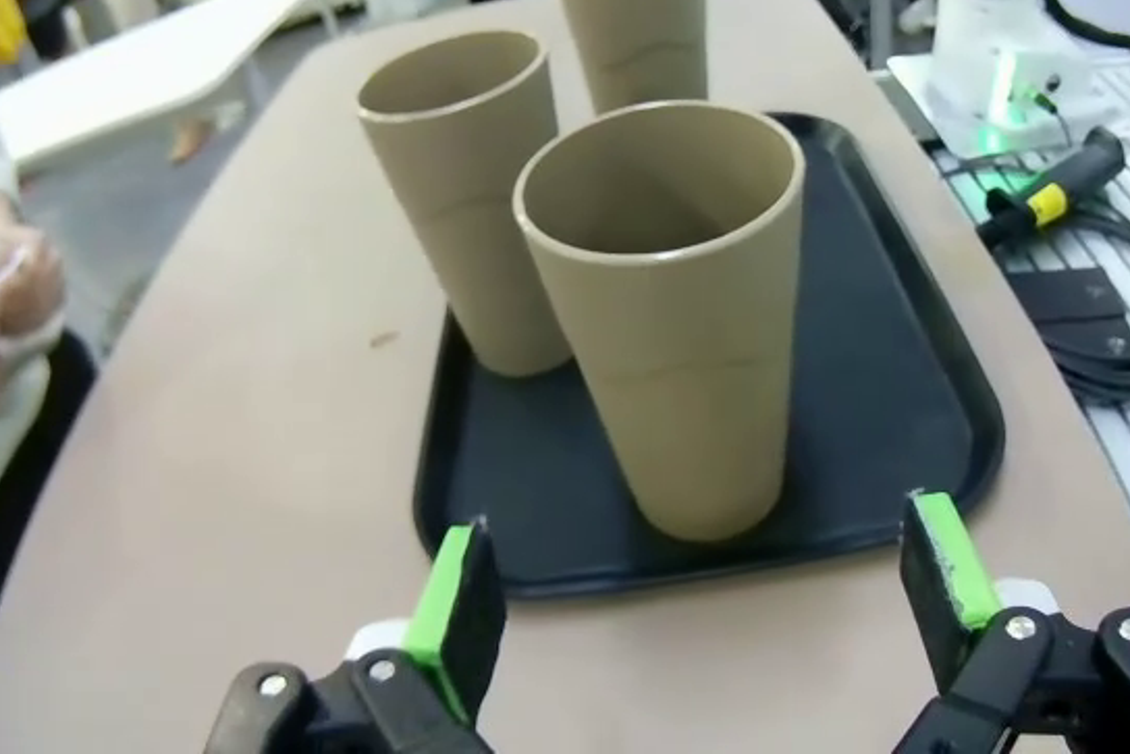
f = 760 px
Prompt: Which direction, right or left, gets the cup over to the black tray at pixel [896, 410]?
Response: Right

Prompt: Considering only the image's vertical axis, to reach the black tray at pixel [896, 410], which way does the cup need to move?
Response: Down

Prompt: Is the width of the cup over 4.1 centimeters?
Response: Yes

